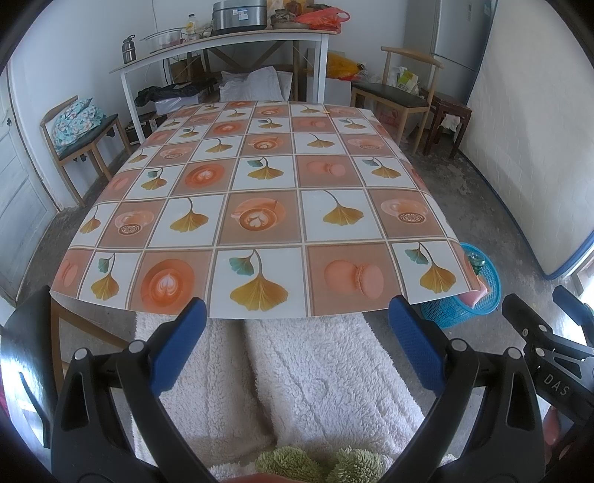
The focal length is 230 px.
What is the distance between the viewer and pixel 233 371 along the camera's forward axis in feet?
0.622

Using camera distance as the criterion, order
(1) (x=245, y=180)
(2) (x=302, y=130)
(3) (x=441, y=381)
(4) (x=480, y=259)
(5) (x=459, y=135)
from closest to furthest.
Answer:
(3) (x=441, y=381)
(1) (x=245, y=180)
(2) (x=302, y=130)
(4) (x=480, y=259)
(5) (x=459, y=135)

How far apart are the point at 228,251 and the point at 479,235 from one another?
1220mm

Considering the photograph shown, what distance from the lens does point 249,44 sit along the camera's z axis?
61.61 inches

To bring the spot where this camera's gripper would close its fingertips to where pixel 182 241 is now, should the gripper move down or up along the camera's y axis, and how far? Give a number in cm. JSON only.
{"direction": "up", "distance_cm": 2.9}

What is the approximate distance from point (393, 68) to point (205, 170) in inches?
92.72

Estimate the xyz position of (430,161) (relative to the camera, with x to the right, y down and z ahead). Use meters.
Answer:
(0.913, -0.521, 1.335)

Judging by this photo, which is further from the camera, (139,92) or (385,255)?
(139,92)

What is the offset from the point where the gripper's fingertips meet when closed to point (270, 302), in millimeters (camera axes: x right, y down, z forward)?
(-25, 26, 73)

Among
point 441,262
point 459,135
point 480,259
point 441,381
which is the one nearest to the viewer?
point 441,381

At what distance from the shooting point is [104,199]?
0.977 feet

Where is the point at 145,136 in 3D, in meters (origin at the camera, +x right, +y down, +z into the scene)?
(-1.276, -0.838, 1.456)

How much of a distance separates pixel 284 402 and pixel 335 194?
0.854 feet

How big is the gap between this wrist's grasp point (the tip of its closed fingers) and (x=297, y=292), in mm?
82

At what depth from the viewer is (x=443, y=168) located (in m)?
1.300

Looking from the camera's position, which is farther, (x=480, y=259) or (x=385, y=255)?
(x=480, y=259)

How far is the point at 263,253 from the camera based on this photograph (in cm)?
24.0

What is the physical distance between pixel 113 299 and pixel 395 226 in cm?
35.2

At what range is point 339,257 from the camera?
0.238 metres

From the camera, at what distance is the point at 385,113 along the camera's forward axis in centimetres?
139.6

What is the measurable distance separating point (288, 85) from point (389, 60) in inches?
29.12

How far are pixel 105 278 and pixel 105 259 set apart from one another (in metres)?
0.032

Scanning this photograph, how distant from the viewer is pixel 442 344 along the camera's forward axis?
0.213 ft

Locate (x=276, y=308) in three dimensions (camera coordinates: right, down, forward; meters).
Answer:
(-0.020, 0.065, 0.200)

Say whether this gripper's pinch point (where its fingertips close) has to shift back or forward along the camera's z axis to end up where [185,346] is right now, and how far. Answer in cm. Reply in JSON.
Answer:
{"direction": "back", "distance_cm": 5.1}

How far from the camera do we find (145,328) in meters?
0.195

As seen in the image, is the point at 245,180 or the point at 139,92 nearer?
the point at 245,180
